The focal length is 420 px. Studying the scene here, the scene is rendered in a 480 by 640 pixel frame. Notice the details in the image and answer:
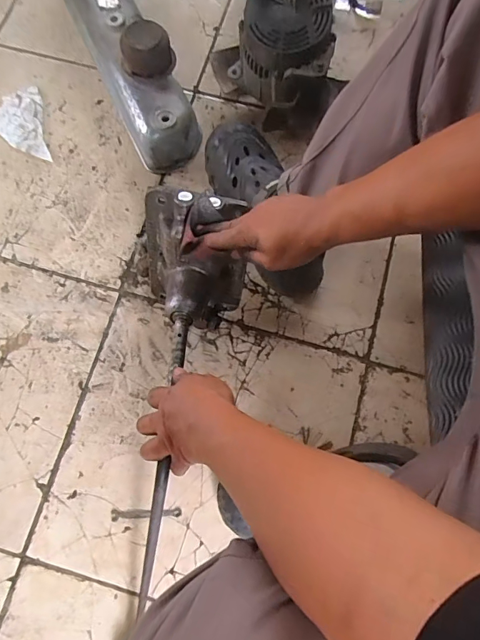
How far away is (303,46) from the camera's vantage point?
1.997 ft

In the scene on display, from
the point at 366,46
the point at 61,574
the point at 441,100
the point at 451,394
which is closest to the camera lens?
the point at 441,100

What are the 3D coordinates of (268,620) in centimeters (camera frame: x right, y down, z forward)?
(1.5, 16.3, 22.2)

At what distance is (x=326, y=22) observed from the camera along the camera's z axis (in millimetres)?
615

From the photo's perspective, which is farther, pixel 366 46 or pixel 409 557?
pixel 366 46

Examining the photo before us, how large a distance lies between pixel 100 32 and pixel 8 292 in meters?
0.46

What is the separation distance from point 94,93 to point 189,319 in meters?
0.52

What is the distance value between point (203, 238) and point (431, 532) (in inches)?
14.33

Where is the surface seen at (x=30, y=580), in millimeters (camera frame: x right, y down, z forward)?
(-286, 356, 554)

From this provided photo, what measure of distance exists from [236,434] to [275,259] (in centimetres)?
19.9

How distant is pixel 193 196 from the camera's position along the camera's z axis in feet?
1.59

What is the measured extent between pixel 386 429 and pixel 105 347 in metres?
0.44

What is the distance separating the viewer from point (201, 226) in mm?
488

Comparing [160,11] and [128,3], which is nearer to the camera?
[128,3]

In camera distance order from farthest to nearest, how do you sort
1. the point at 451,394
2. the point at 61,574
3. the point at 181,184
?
the point at 181,184 → the point at 61,574 → the point at 451,394

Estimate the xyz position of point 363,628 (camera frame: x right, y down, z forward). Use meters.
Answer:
(0.052, 0.131, 0.173)

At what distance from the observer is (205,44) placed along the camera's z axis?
0.82 m

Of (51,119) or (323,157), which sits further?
(51,119)

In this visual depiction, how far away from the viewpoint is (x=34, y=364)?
0.63 m

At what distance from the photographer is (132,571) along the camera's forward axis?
21.84 inches

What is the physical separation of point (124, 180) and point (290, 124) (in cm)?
29.7

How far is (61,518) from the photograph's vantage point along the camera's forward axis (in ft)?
1.88

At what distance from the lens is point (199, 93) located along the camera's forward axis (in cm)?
77.4
